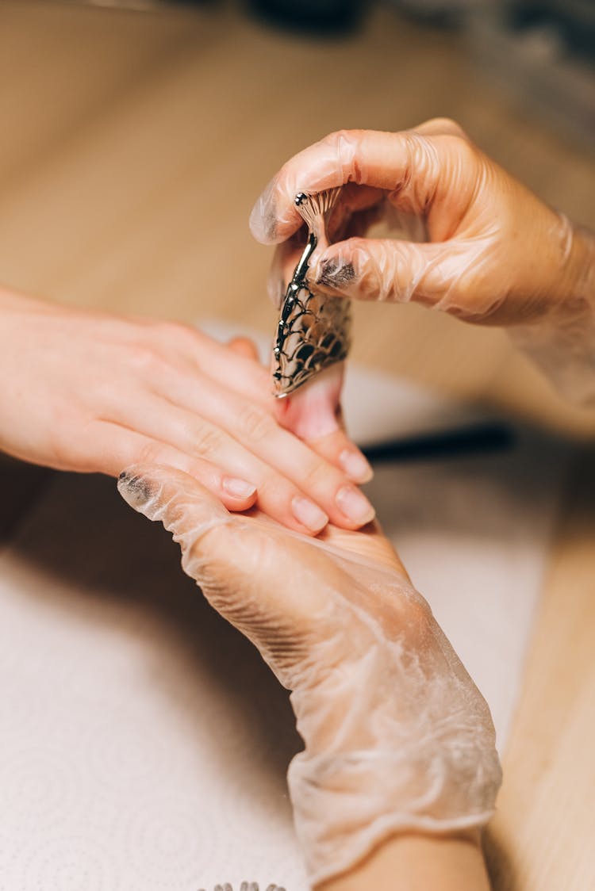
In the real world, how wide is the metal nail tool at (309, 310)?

2.5 centimeters

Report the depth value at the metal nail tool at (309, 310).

47.4 centimeters

